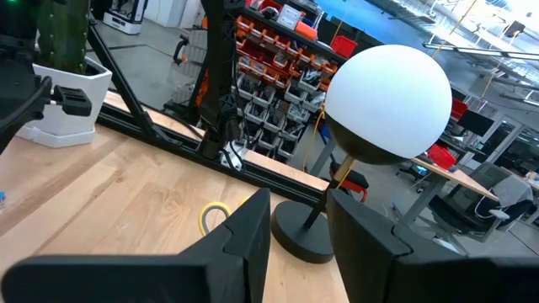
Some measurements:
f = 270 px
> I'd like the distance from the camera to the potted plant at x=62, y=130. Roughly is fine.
Approx. 47 cm.
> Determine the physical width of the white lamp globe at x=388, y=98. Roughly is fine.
Approx. 18 cm.
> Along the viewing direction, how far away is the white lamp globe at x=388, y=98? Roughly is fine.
Approx. 40 cm.
